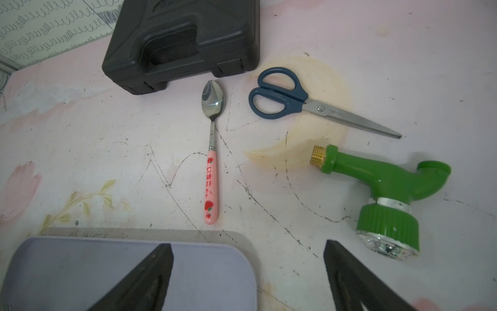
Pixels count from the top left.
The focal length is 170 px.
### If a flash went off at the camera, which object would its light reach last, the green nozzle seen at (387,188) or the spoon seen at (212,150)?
the spoon

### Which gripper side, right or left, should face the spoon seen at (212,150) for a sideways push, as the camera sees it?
left

